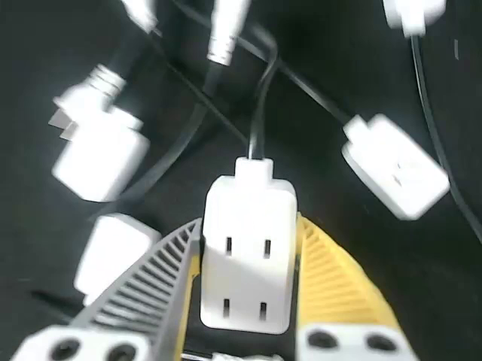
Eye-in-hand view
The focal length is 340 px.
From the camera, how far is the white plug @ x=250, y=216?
Close to 12.1 centimetres.

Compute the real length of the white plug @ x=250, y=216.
It's about 6.2 centimetres long.

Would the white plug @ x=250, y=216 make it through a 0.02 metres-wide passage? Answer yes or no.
No.

